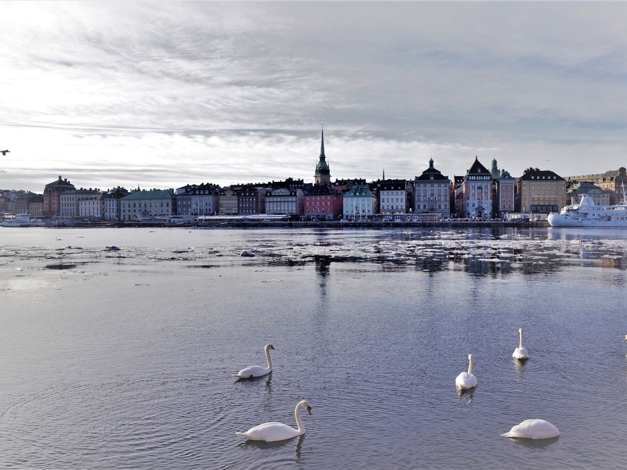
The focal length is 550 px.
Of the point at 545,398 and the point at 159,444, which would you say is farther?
the point at 545,398

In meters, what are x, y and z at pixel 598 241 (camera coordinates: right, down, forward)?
(32.96, 0.73, 62.37)

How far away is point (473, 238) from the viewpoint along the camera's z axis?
2872 inches

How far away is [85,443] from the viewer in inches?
345

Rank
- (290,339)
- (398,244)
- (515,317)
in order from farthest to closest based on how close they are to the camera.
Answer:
(398,244) → (515,317) → (290,339)

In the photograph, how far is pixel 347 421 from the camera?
9.35m

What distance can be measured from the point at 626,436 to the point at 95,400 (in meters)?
9.34

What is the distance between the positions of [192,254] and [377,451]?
40.3 metres

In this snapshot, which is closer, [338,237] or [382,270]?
[382,270]

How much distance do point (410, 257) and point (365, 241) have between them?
2734 cm

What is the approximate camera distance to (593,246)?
176 feet

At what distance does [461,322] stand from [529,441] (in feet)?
27.4

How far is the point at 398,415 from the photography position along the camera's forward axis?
9.55 m

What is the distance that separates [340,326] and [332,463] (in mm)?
8589

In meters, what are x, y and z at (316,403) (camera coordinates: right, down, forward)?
(0.06, 3.13, 10.14)

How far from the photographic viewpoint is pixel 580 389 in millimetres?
10706

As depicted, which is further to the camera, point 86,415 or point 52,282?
point 52,282

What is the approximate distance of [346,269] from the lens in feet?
108

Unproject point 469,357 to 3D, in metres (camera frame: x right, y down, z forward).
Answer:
(3.24, 2.54, 11.26)

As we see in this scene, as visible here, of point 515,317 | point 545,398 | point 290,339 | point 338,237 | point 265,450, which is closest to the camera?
point 265,450

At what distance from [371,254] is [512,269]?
1458 cm

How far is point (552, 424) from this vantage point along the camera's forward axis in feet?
29.3

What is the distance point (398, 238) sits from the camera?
73.9 metres
